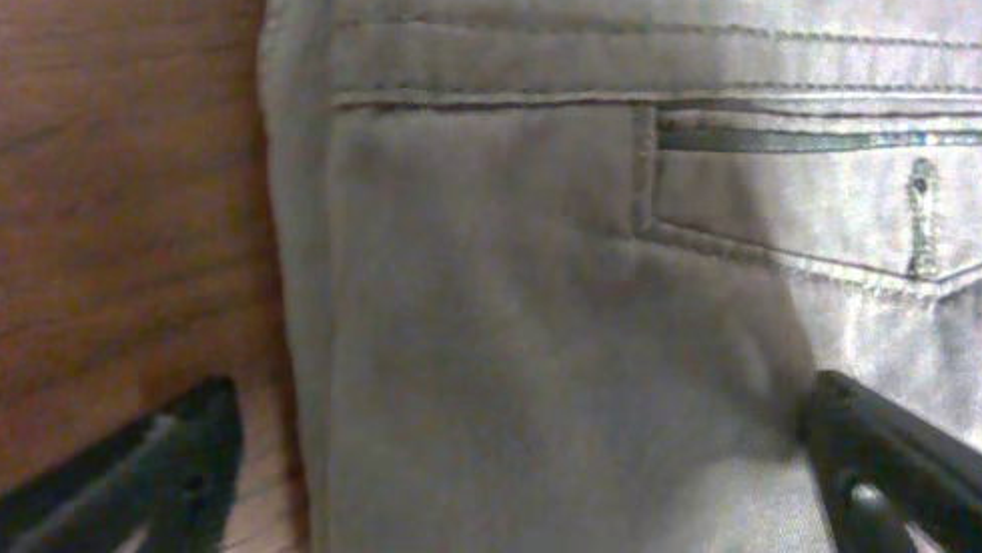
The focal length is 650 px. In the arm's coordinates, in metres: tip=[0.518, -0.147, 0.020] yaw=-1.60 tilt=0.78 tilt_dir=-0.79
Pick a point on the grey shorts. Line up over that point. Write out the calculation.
Grey shorts: pixel (712, 89)
Where the gripper would land: (515, 428)
Error right in the image ≈ 0.031 m
Error up in the image ≈ 0.053 m
Image right, in the arm's axes = (cos(yaw), sin(yaw)) = (cos(-1.60), sin(-1.60)) = (-0.029, -1.000)
Image up, in the arm's axes = (-sin(yaw), cos(yaw)) = (1.000, -0.029)
Move = error right × image right + error up × image up = 0.031 × (-0.029, -1.000) + 0.053 × (1.000, -0.029) = (0.052, -0.033) m
Target = tip + move = (0.518, -0.147) + (0.052, -0.033) = (0.570, -0.180) m
Distance to move = √(0.052² + (-0.033)²) = 0.062 m
Lined up before moving (within 0.02 m)? 0.062 ≥ 0.02, so no
